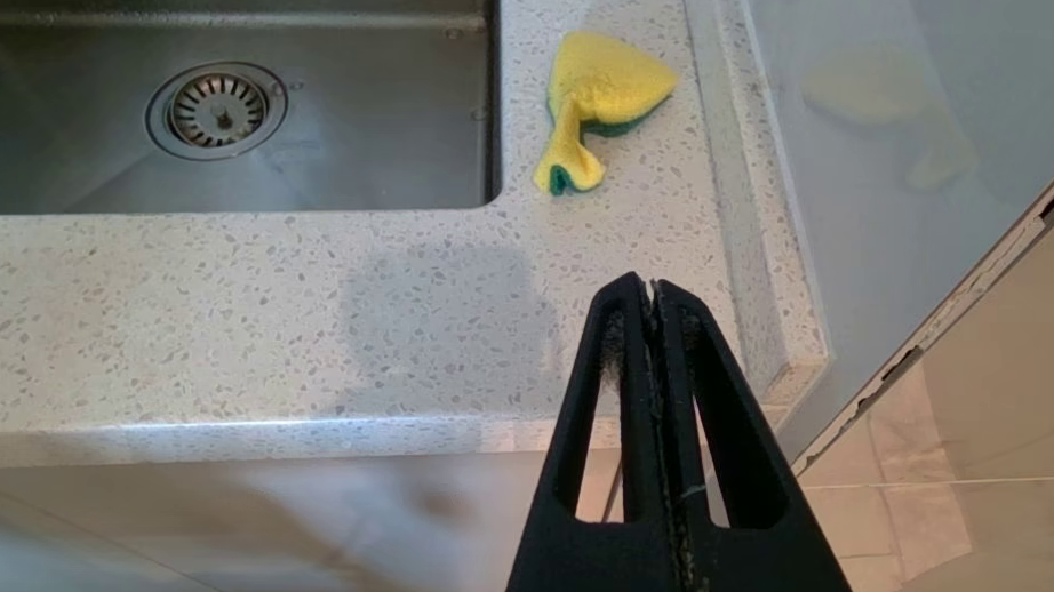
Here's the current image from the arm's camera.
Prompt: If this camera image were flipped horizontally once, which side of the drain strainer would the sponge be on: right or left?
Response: Left

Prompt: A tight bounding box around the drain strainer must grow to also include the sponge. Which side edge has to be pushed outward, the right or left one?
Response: Right

